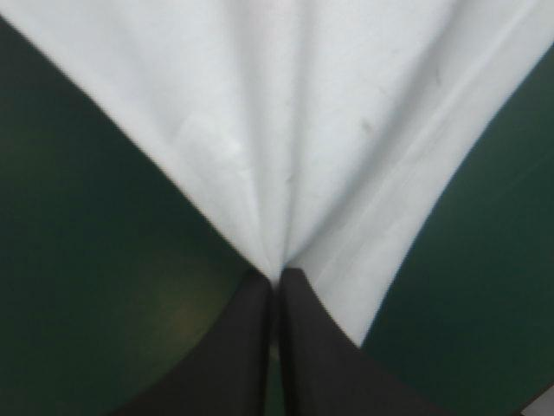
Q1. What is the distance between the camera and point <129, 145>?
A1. 241 millimetres

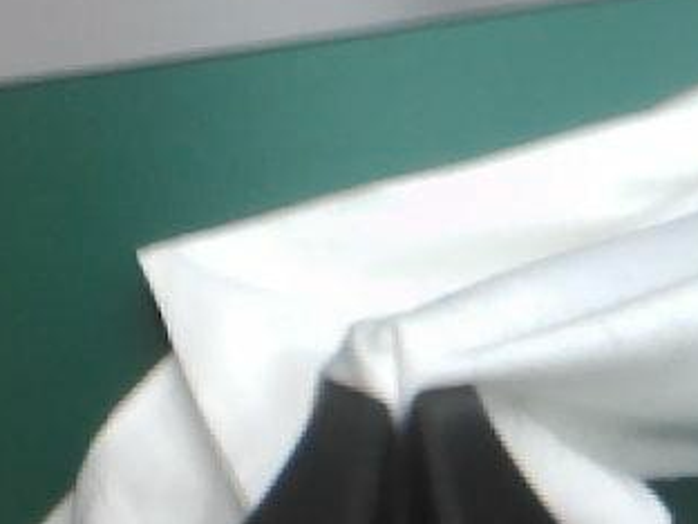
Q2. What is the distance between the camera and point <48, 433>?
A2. 379 millimetres

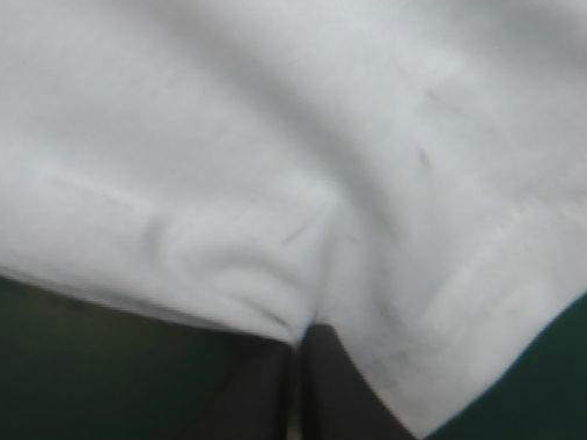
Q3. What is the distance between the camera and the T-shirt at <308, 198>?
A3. 103 millimetres

